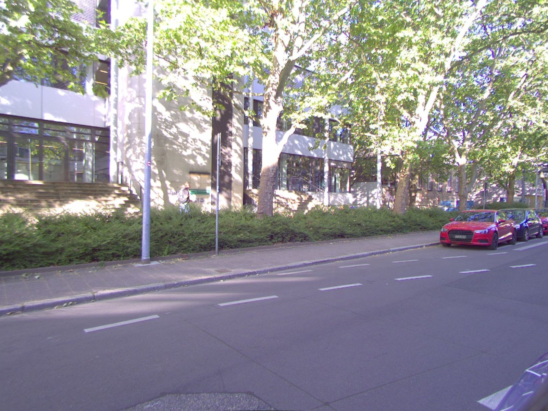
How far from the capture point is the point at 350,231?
44.3 feet

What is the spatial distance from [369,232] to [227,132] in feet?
31.5

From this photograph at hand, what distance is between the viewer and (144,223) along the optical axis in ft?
25.9

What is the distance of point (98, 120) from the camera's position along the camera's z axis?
62.3 ft

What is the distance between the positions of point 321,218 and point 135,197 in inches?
359

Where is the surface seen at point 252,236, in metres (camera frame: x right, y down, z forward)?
(-0.65, 0.91, 10.33)

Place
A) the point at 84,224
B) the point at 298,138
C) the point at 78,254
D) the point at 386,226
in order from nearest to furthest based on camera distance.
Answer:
the point at 78,254
the point at 84,224
the point at 386,226
the point at 298,138

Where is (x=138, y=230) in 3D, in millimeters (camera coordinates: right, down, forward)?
(-3437, 614, 8530)

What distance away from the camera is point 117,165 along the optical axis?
55.5ft

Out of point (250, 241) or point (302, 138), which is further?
point (302, 138)

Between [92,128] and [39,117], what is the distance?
5613 mm

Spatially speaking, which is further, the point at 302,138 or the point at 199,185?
the point at 302,138

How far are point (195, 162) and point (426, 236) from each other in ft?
38.4

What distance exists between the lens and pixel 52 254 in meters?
7.08

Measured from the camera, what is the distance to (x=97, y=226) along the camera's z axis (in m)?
8.39

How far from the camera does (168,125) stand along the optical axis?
55.0 ft

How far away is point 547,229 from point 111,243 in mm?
21659

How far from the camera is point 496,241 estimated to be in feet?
40.4

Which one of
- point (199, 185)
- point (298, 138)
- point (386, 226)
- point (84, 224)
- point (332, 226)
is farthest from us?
point (298, 138)

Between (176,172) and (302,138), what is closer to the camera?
(176,172)

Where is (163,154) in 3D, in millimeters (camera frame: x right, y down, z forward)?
(-5448, -2436, 16630)

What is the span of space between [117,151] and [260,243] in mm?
10873

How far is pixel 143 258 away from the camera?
788 cm
